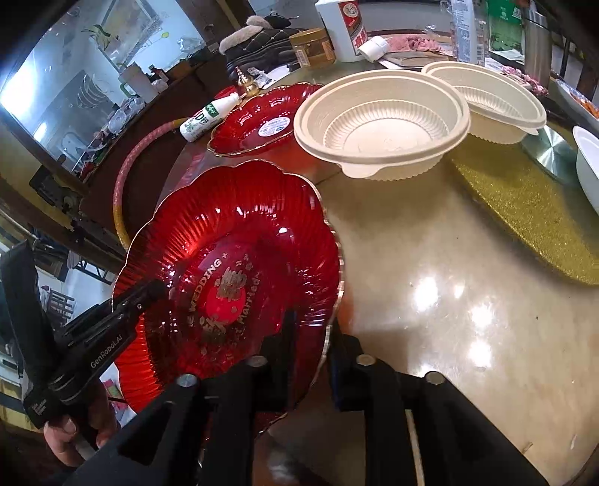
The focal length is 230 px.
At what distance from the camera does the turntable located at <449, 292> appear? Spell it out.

Fifteen centimetres.

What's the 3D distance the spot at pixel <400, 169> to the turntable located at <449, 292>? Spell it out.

Ten centimetres.

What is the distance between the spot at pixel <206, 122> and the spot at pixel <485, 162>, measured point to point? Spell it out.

Forty-eight centimetres.

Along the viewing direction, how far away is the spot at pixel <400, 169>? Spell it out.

Thirteen centimetres.

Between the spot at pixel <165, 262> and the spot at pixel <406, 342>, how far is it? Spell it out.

Twenty-two centimetres.

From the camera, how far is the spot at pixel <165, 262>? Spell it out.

Nineteen centimetres.

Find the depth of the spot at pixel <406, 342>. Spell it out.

Fifteen centimetres.

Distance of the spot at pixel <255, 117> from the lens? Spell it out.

Twenty-eight centimetres.

